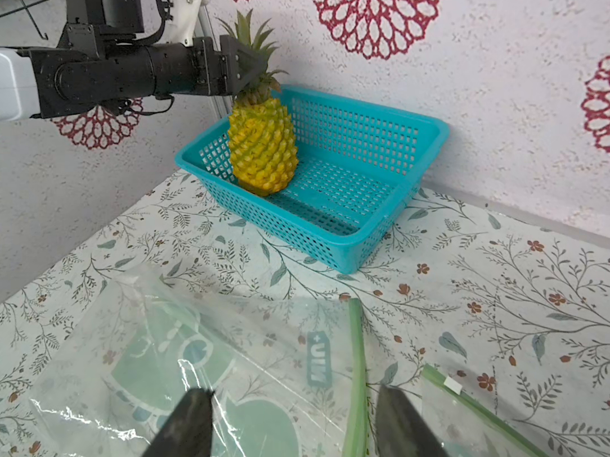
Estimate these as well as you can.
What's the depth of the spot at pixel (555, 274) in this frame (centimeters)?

47.2 cm

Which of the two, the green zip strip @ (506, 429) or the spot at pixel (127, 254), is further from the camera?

the spot at pixel (127, 254)

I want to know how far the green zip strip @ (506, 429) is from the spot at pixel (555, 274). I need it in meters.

0.214 m

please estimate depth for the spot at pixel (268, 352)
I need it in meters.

0.462 m

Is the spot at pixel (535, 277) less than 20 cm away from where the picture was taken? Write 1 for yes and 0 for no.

0

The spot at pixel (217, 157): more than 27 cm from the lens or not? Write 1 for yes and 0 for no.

1

